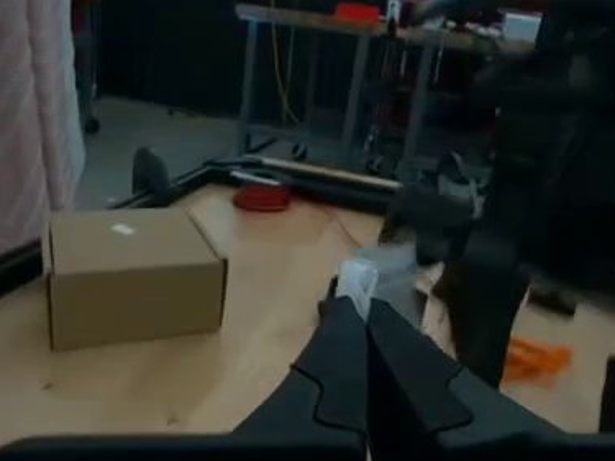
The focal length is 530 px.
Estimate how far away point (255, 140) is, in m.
3.626
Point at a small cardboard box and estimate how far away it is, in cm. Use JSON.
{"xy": [135, 263], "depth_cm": 31.3}
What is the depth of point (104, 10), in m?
4.855
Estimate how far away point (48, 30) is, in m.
1.164
